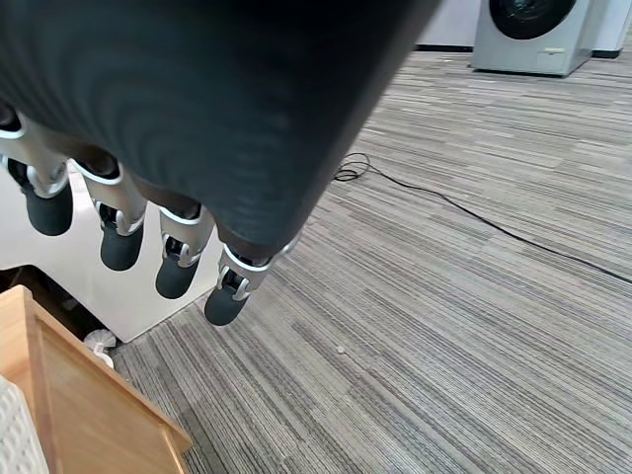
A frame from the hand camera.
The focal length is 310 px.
Input: Which object has the greater depth, pixel (189, 209) or pixel (69, 119)?
Output: pixel (189, 209)
Input: Camera-to-pixel (381, 67) range? Measure in metres. Just the number.
Output: 0.053
Input: Looking at this photo, what's the depth of pixel (173, 50)? Measure in metres. Just the number.
Output: 0.050
Input: Is pixel (211, 109) less than 0.03 meters away from where the picture was taken? Write 1 for yes and 0 for no.
Output: 0
Input: I'd like the distance from the camera to pixel (104, 19). Measure in metres. Just the number.
Output: 0.048
Input: How far does pixel (223, 182) lie from the point of view of this shot? Measure in metres. Just the number.
Output: 0.068
